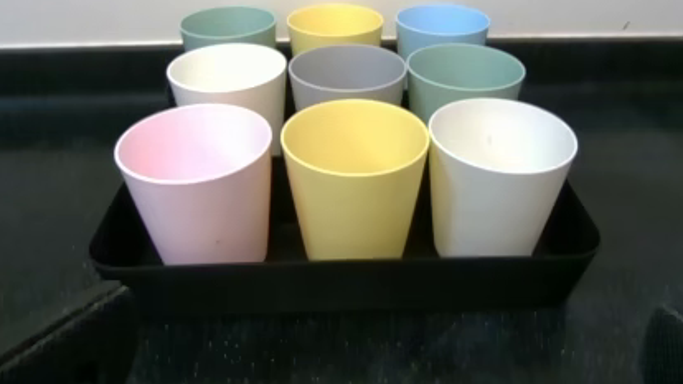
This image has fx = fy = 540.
Input: What's the length of the vector from pixel (51, 218) to pixel (462, 30) (cm)?
Output: 35.1 cm
Input: Determine the distance from pixel (487, 343) to pixel (446, 333). Answer in cm.
Output: 2.1 cm
Input: Would you say pixel (462, 285) lies more than 10 cm from where the camera is?
Output: Yes
Input: So which is further, pixel (51, 218) or pixel (360, 119)?
Output: Pixel (51, 218)
Input: what's the real distance pixel (462, 285) to pixel (360, 119)
Answer in cm.
Output: 10.9 cm
Input: Nearer to camera: pixel (462, 30), or pixel (174, 229)?
Output: Pixel (174, 229)
Input: Estimate the distance from the camera to pixel (487, 343). Answer in cm.
Output: 27.7 cm
Input: Distance of pixel (446, 333) from the lens (cm)?
Output: 28.2 cm
